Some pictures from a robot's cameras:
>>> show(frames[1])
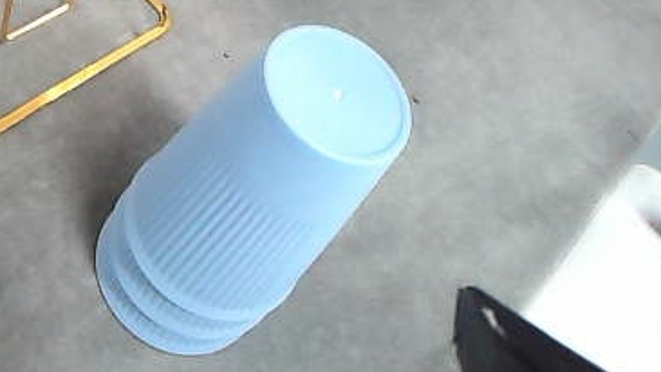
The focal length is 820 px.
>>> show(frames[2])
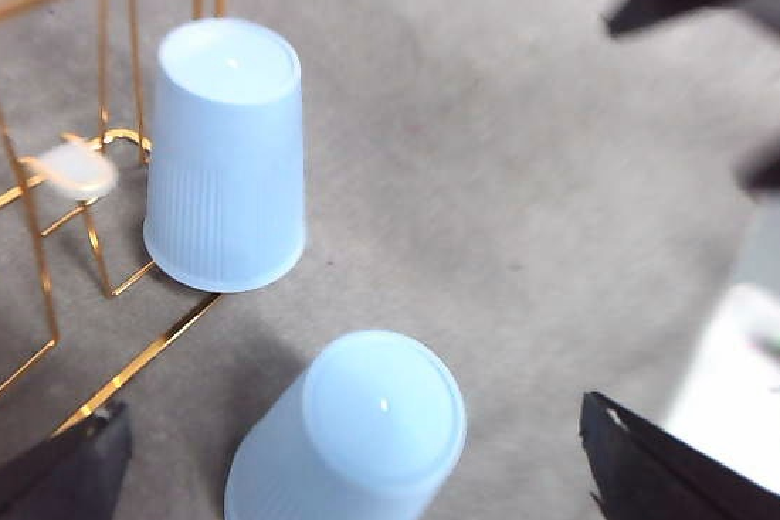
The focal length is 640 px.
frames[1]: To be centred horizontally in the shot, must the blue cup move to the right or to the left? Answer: right
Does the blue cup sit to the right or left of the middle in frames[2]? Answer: left
